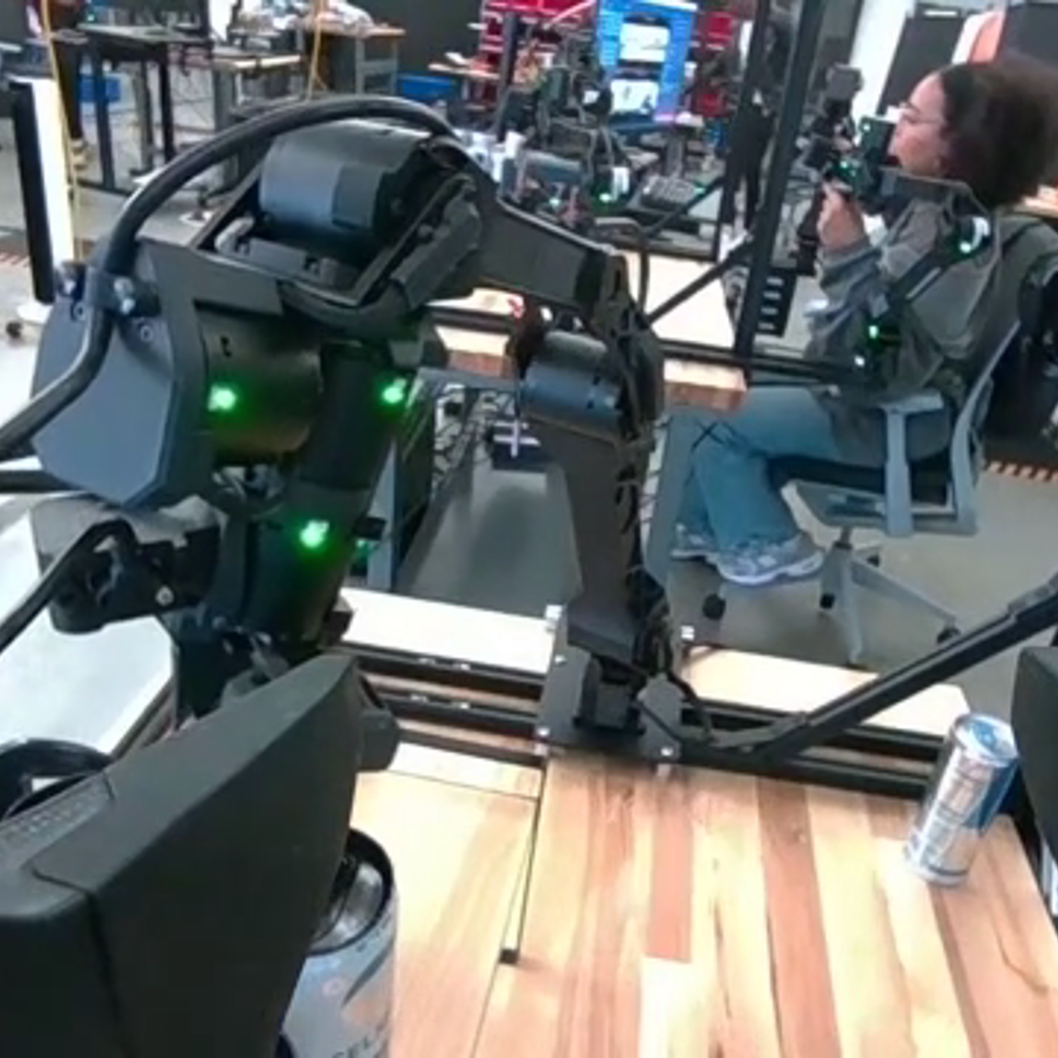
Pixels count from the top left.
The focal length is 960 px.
Query: Determine whether the can at (974, 777) is narrower than 2.7 centimeters. True or false?
Result: False.
